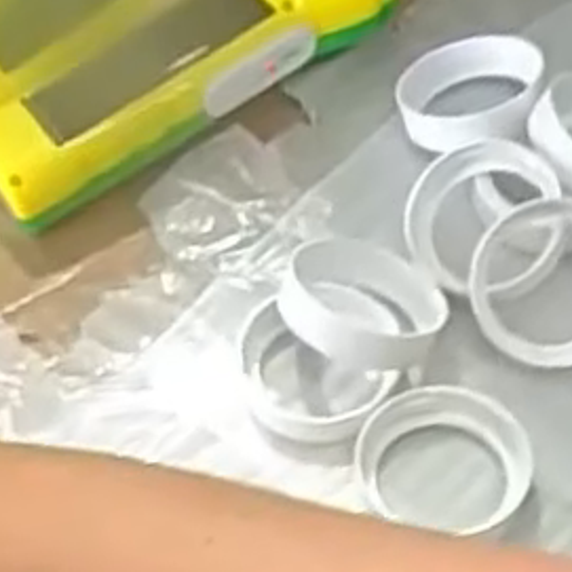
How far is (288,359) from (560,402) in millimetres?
90

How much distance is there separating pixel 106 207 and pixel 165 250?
0.099 feet

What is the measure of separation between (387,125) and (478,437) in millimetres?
139

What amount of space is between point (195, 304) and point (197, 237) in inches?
1.14

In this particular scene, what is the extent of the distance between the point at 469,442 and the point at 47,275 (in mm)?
163

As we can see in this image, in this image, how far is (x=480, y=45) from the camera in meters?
0.48

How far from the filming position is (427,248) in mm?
445

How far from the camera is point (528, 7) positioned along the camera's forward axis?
0.52 m

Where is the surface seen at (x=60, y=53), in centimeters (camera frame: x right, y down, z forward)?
(-8.0, -8.2, 48.3)

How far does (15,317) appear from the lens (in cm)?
45.3

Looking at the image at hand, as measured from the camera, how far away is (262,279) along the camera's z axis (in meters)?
0.46

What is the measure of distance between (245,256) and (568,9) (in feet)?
0.54

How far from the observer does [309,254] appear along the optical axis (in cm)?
43.5

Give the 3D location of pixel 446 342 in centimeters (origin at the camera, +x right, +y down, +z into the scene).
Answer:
(5.3, 1.9, 43.1)

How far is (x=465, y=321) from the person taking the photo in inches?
17.07

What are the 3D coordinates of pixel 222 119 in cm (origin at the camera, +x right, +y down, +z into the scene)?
(-2.3, -6.0, 49.0)

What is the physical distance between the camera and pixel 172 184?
48.3cm

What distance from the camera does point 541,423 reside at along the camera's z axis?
407mm
